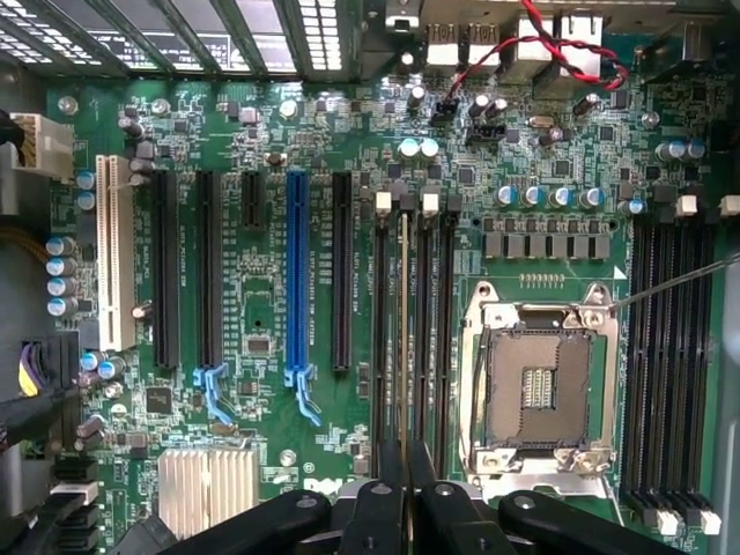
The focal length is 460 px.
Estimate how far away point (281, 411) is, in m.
0.221
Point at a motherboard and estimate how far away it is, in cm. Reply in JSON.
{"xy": [306, 274], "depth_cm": 21.3}
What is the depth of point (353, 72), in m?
0.201
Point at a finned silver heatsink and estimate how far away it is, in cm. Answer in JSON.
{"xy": [206, 485], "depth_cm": 21.5}
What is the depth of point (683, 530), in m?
0.230
